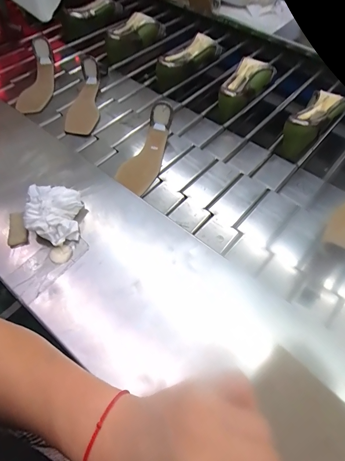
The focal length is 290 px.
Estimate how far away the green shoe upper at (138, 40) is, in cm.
89.4
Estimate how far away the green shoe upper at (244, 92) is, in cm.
73.1
